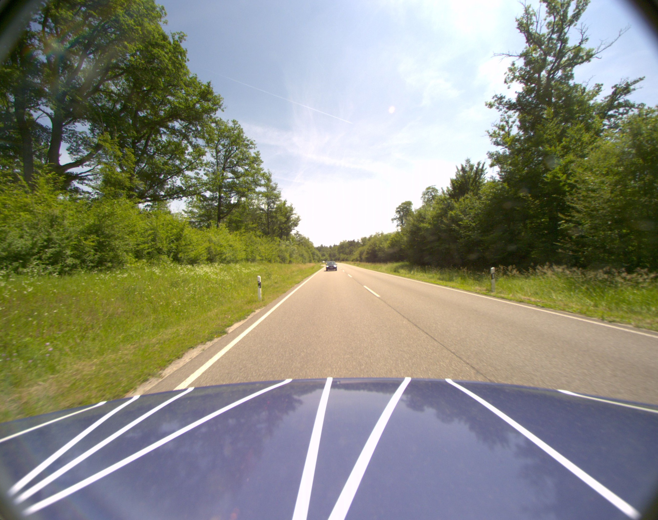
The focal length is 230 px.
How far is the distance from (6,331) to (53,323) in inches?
27.6

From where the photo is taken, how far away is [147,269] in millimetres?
11834

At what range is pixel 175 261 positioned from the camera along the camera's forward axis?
1433 cm

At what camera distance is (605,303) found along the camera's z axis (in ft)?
22.6

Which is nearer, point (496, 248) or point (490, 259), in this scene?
point (496, 248)

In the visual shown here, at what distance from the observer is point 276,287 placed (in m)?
16.5

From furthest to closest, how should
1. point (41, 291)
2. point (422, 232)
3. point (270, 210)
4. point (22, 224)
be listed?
point (270, 210) → point (422, 232) → point (22, 224) → point (41, 291)

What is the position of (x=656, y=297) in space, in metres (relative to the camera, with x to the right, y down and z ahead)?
(8.77, 0.94, 6.22)

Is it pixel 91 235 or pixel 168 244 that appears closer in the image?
pixel 91 235

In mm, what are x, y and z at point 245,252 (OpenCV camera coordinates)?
(-9381, -1128, 25555)

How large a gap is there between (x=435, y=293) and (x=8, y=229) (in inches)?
607

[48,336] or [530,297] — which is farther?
[530,297]

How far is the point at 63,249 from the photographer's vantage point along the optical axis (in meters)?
7.80

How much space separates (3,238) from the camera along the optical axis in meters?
6.78

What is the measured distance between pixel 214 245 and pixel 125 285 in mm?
10485

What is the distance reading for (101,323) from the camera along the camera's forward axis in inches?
251

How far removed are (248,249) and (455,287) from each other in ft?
69.8

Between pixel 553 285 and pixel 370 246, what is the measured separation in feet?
201

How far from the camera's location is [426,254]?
3154 cm

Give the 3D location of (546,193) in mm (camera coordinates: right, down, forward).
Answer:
(14216, -4526, 15217)

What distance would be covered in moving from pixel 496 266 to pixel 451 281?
17.0 feet

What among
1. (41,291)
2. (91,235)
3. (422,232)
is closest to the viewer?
(41,291)

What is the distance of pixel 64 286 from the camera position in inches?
277
